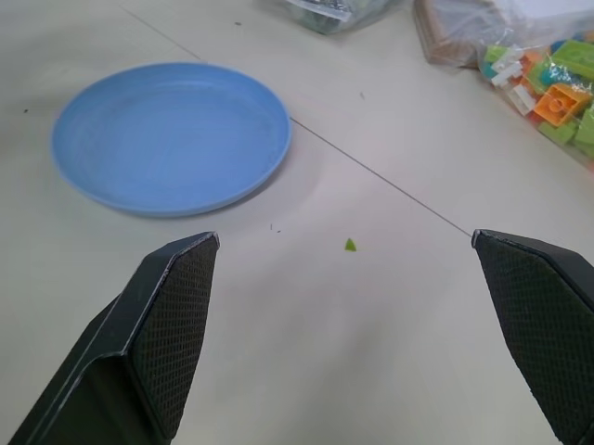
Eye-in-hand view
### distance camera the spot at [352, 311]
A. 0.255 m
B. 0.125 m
A. 0.255 m

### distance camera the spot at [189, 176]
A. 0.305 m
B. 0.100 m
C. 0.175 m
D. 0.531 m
A. 0.305 m

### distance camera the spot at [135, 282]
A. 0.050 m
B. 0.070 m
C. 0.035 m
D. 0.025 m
B. 0.070 m

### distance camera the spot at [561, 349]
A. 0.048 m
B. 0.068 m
B. 0.068 m

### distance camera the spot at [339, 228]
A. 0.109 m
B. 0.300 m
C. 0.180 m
B. 0.300 m

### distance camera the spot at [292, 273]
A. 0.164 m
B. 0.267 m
B. 0.267 m

